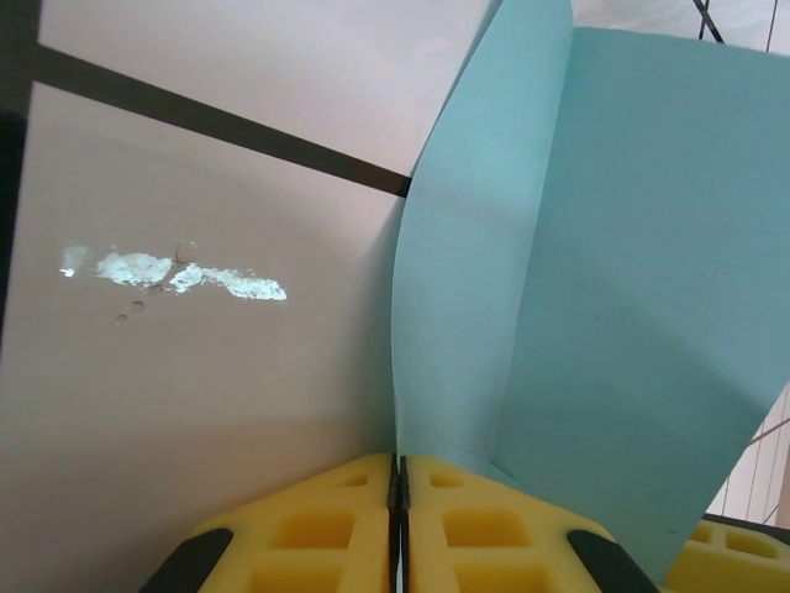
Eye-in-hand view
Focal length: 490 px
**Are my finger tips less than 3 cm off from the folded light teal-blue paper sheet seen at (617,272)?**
nope

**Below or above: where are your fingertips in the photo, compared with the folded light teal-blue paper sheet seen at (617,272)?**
below

